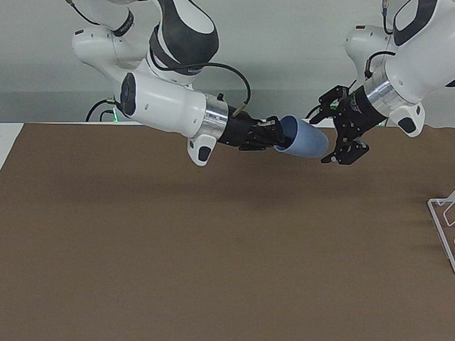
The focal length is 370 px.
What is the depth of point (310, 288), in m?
0.917
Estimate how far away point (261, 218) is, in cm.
103.0
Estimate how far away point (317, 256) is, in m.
0.965
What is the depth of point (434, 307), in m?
0.888
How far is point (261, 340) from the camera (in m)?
0.842
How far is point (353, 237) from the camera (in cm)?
99.9
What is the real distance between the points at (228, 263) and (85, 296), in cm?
35.6
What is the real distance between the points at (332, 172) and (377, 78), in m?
0.549
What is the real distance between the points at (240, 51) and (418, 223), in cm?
113.8
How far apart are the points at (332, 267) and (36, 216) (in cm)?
81.3
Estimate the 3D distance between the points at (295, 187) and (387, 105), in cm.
51.2
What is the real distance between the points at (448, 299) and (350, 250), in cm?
25.3
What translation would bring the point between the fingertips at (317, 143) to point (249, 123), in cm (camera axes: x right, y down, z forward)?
-14.5, -2.8, -6.6
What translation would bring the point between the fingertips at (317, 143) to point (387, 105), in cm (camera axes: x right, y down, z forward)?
8.2, -3.8, -16.8
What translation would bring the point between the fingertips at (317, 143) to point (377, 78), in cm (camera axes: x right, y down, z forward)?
6.3, -8.0, -17.4
